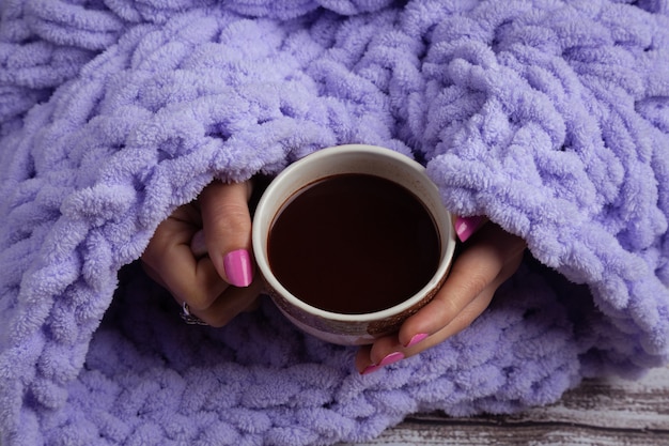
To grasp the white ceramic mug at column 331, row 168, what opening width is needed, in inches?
About 3.5 in across.

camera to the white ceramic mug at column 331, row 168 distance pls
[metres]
About 0.542 m from the camera.

